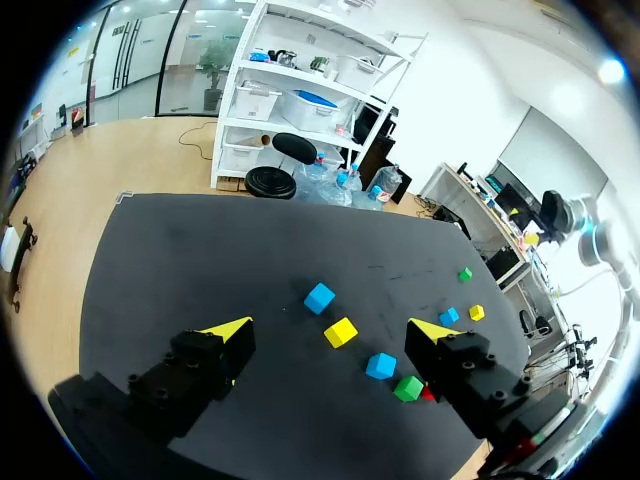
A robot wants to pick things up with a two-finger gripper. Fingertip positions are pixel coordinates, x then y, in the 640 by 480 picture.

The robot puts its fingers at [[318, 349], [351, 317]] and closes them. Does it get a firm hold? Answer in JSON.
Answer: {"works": true}

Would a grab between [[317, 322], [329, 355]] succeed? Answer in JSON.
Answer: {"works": false, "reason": "slips"}

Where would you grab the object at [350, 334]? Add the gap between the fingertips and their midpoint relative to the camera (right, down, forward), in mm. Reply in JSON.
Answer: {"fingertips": [[331, 319], [344, 351]], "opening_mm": 52, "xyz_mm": [12, 131, 284]}

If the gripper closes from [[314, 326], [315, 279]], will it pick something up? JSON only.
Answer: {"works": true}

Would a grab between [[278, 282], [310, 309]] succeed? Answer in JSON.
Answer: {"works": false, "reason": "finger_hits_object"}

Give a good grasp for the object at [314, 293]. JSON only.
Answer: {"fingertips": [[303, 291], [329, 312]]}

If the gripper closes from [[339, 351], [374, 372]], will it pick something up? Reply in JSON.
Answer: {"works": false, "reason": "finger_hits_object"}

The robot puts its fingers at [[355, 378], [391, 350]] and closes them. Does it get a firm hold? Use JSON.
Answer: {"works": true}

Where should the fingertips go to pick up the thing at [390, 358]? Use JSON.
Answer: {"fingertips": [[353, 367], [397, 363]]}

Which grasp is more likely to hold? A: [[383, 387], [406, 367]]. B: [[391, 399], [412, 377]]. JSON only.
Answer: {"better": "B", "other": "slips"}

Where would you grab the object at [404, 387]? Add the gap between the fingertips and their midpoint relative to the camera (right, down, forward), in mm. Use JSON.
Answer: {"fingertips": [[395, 375], [414, 400]], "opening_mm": 60, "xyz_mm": [119, 225, 256]}

